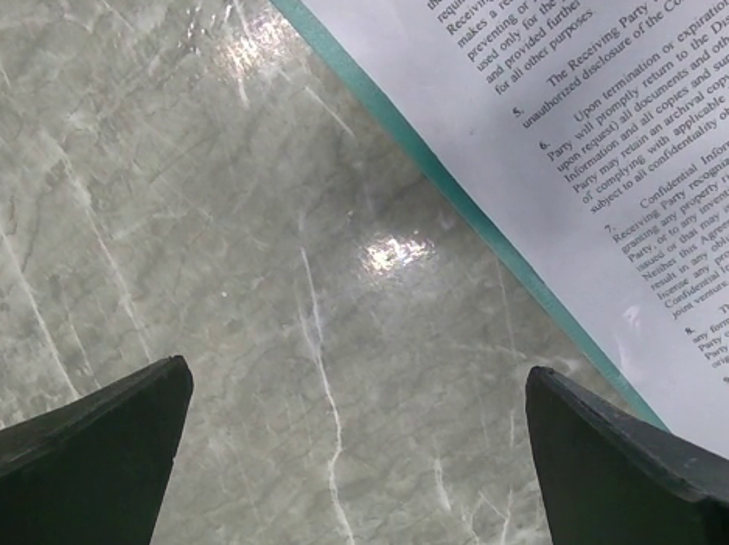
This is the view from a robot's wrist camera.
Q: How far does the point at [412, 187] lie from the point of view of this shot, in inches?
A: 7.6 in
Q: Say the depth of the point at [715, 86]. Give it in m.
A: 0.171 m
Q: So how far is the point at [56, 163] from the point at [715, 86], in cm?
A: 20.5 cm
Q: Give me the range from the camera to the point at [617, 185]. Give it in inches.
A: 7.3 in
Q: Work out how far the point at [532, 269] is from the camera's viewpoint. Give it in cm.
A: 20.0 cm
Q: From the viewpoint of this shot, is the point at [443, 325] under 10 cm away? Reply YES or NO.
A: NO
